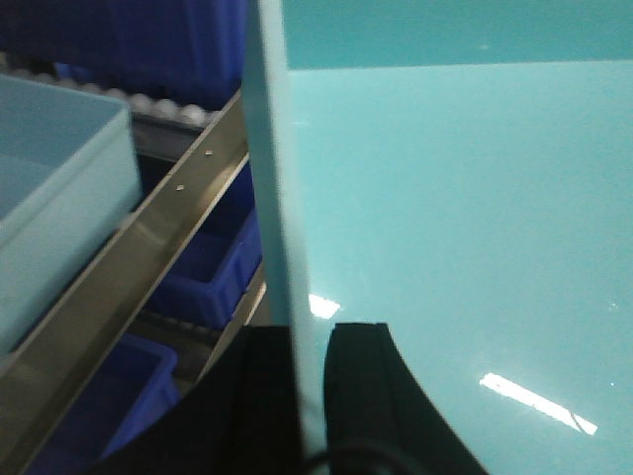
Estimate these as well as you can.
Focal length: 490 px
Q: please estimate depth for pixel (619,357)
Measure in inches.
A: 7.7
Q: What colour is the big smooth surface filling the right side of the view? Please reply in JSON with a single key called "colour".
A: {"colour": "turquoise"}
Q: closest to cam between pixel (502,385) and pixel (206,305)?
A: pixel (502,385)
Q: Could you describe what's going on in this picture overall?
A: The camera looks closely into a pale turquoise bin, whose smooth inside surface fills most of the right side and shows bright reflections of light. Dark gripper parts poke in at the bottom. On the left, out of focus, there are metal rails, another pale bin and several dark blue bins.
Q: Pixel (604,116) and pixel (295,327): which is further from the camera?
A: pixel (604,116)
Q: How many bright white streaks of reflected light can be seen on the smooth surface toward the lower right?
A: There are two bright white streaks of reflected light.
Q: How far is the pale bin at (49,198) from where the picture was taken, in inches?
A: 13.4
